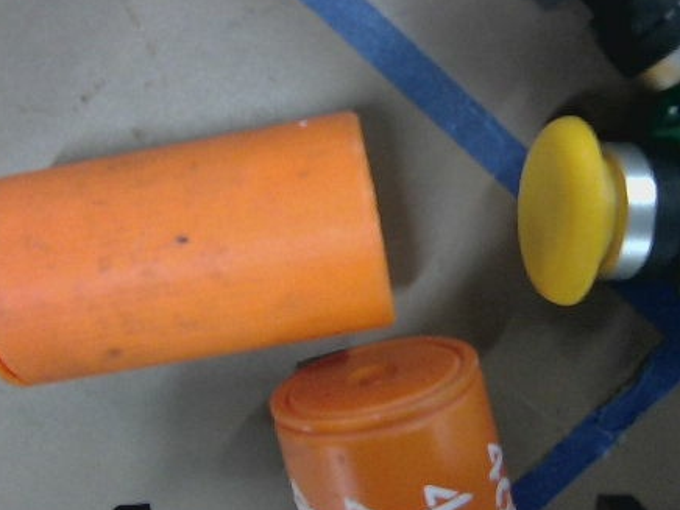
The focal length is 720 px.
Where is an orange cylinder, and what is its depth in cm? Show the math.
Location: (233, 242)
Edge pixels: (148, 150), (186, 357)
Size in the image = √((186 − 148)² + (357 − 150)²) = 210 px
Real size ≈ 4.2 cm
Distance = focal length × real size ÷ size in the image = 720 × 4.2 ÷ 210 = 14.4 cm
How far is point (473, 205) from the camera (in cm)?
17.2
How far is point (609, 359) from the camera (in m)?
0.177
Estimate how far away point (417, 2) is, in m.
0.165
